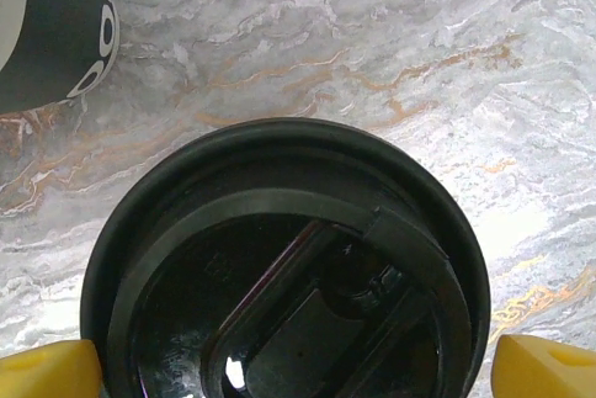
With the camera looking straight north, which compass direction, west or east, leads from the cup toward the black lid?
east

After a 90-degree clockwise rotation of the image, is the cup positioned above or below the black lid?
above

